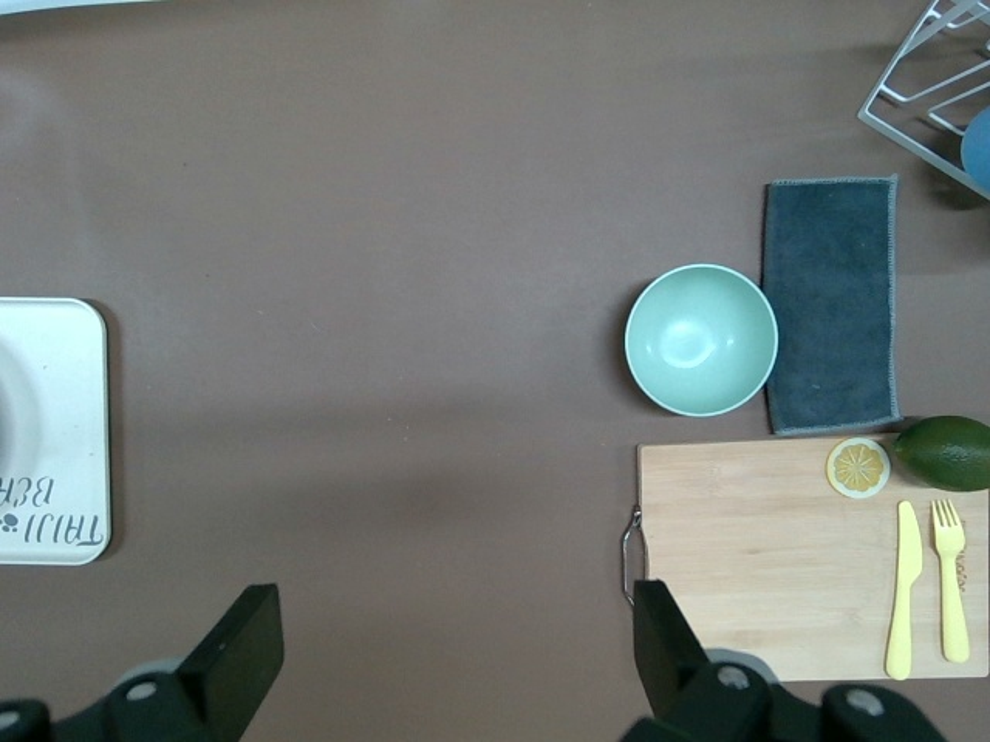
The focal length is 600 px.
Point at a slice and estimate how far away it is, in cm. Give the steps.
Position in the image: (857, 467)
Endpoints: (826, 468), (890, 468)
Apparent span = 890 - 826 = 64 px
Actual span ≈ 6.0 cm
Depth = focal length × actual span / apparent span = 600 × 6.0 / 64 = 56.2 cm
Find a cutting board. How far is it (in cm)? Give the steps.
Position in the image: (778, 565)
Endpoints: (812, 439), (817, 679)
Apparent span = √((817 - 812)² + (679 - 439)²) = 240 px
Actual span ≈ 23.2 cm
Depth = focal length × actual span / apparent span = 600 × 23.2 / 240 = 58.0 cm
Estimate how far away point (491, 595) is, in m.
0.59
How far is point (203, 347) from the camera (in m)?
0.58
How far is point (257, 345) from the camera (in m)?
0.58
